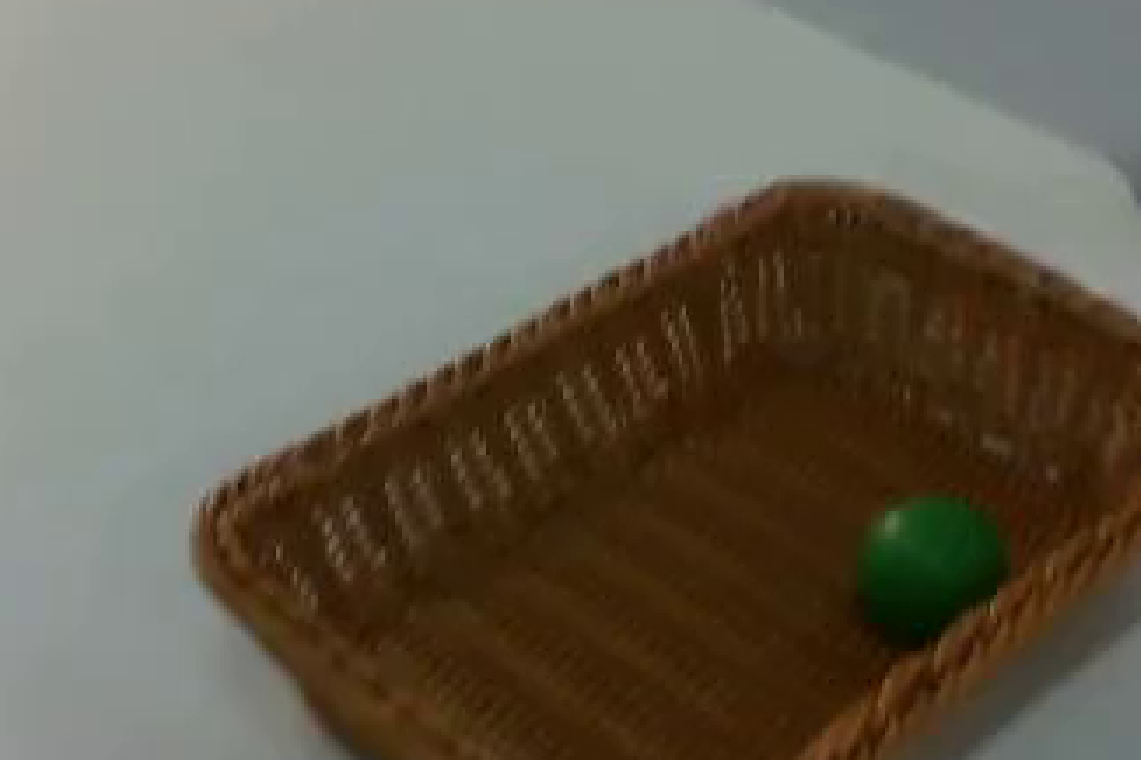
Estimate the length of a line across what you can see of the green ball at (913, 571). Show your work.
True span ≈ 4.4 cm
Edges: (866, 608), (989, 515)
Apparent span = √((989 − 866)² + (608 − 515)²) = 154 px
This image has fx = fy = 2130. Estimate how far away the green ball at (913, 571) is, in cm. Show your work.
Depth = focal length × true span ÷ apparent span = 2130 × 4.4 ÷ 154 = 60.9 cm
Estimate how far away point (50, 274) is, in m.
0.799
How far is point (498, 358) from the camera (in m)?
0.652
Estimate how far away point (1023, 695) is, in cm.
63.3
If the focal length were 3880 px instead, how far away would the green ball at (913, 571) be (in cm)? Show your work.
Depth = focal length × true span ÷ apparent span = 3880 × 4.4 ÷ 154 = 110.9 cm
